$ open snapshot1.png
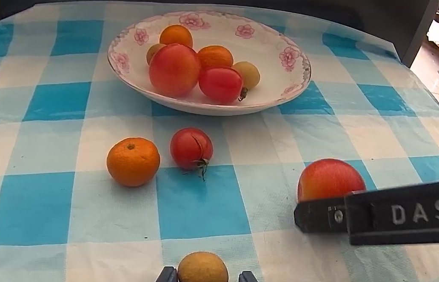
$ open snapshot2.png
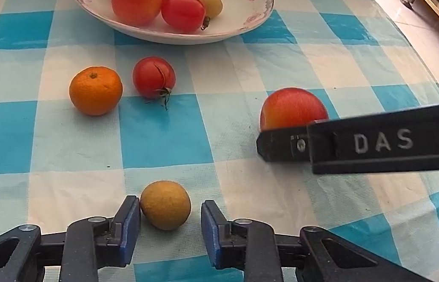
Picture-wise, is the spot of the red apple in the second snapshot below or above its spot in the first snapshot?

above

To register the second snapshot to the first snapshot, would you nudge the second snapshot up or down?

down

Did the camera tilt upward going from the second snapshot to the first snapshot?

yes

